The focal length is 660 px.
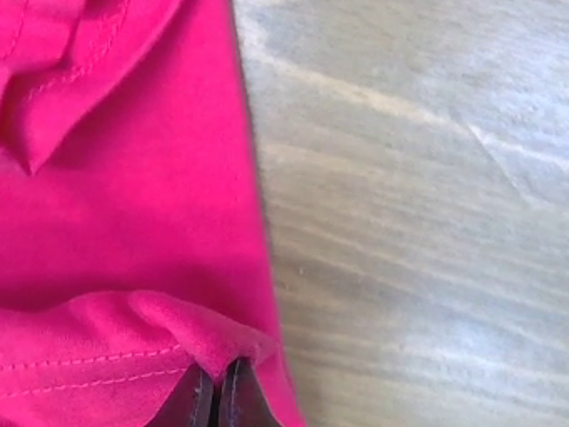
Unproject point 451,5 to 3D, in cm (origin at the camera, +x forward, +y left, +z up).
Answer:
(18.1, -4.3, 5.3)

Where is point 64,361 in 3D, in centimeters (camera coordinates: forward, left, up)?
(16.6, 5.8, -3.8)

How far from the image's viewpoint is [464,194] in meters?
0.191

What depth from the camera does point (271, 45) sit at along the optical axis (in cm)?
18.5

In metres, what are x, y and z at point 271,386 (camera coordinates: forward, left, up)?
(0.192, 0.004, -0.051)

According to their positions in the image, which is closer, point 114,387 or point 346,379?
point 114,387

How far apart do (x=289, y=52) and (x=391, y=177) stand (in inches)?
1.76

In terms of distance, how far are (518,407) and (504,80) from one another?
0.324ft

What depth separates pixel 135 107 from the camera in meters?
0.186

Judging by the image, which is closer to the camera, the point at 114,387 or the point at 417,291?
the point at 114,387

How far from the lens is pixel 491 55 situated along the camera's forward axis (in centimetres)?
18.3

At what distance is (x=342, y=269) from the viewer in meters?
0.198

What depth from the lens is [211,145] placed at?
189 mm

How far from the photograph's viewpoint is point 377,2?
0.181 m

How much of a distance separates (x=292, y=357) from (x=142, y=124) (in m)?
0.084

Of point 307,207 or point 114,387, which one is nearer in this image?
point 114,387

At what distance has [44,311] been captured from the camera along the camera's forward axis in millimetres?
178

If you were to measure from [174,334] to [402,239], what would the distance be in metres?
0.074

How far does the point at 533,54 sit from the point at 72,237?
0.138m

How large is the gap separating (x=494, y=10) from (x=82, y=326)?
0.445ft

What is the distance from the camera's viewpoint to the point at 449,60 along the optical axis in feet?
0.604
